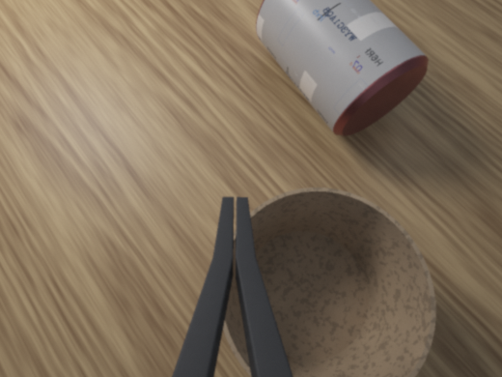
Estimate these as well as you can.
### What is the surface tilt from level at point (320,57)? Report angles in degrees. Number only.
50

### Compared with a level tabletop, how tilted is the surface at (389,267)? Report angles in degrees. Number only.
79

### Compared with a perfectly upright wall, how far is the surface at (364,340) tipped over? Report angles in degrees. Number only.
14

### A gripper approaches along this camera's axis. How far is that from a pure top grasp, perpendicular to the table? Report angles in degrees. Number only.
18

